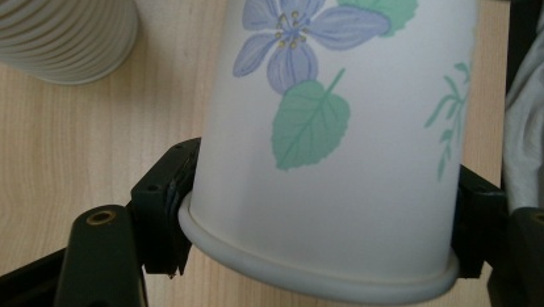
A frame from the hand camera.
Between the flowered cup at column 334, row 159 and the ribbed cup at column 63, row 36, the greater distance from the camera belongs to the ribbed cup.
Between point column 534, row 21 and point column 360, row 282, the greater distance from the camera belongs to point column 534, row 21.
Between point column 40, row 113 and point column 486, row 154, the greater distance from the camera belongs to point column 486, row 154.
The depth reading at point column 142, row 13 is 16.1 cm.
